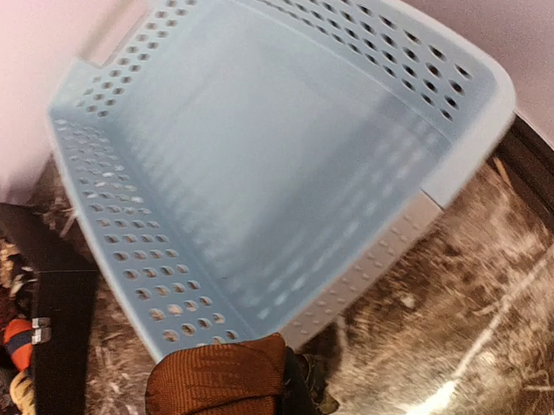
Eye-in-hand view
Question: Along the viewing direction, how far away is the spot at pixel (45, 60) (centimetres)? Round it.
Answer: ~28 cm

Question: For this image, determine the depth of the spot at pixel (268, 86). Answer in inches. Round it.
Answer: ~9 in

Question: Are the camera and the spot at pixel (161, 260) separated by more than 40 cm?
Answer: No

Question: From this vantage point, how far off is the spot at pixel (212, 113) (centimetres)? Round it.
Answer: ~24 cm

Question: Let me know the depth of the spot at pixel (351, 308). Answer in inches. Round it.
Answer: ~7 in

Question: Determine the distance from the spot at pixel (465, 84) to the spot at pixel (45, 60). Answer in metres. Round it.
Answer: ~0.44 m

